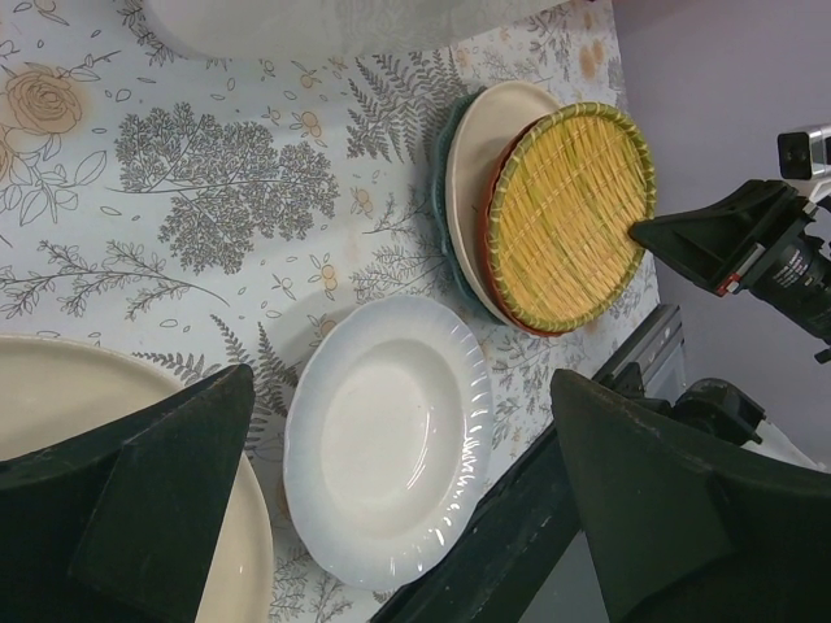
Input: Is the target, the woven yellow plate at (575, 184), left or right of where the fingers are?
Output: It's right for the woven yellow plate.
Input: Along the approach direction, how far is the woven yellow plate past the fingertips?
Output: The woven yellow plate is 259 millimeters ahead.
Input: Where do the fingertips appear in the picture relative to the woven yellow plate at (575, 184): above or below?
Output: In the picture, the fingertips are below the woven yellow plate at (575, 184).
